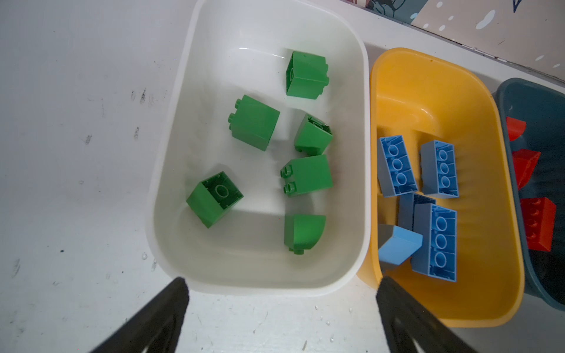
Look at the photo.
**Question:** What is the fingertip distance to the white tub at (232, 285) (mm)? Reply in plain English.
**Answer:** 51 millimeters away.

